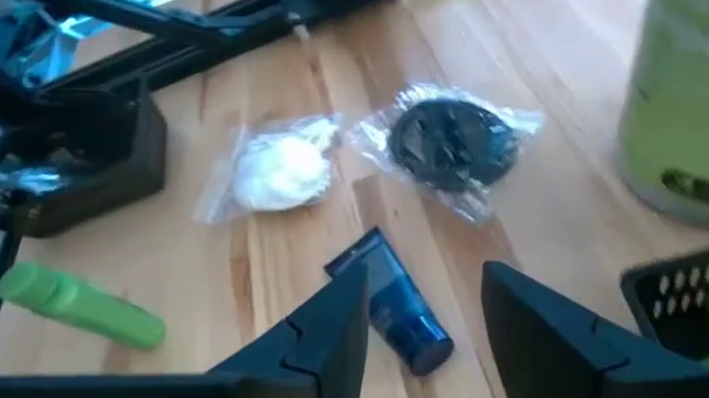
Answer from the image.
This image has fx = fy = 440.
[request] After rotating the frame by 180°, which direction from the dark navy tube, left or right, would you look to find the green bottle at pixel (56, 295)?
[reply] Right.
[request] If the image were flipped only top to bottom, which side of the dark navy tube would the green bottle at pixel (56, 295) be on, left or right?
[reply] Left.
